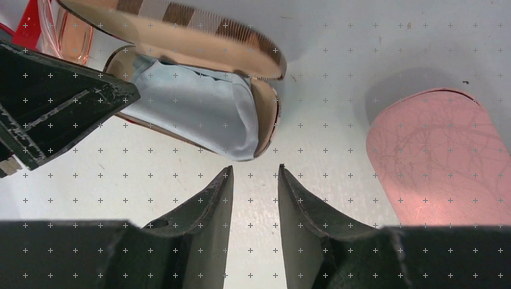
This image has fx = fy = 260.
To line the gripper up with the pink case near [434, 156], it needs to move 93 mm to the right.
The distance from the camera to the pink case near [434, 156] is 133 mm.
